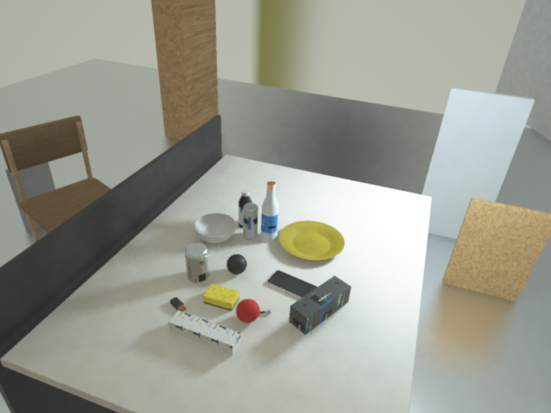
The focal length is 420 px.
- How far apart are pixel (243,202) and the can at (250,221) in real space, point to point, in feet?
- 0.3 ft
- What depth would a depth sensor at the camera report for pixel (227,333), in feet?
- 3.7 ft
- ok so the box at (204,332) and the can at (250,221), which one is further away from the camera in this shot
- the can
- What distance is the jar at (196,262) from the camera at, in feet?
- 4.3 ft
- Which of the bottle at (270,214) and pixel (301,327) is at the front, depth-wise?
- pixel (301,327)
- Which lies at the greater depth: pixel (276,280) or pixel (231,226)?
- pixel (231,226)
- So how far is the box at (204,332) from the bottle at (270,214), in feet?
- 1.6 ft
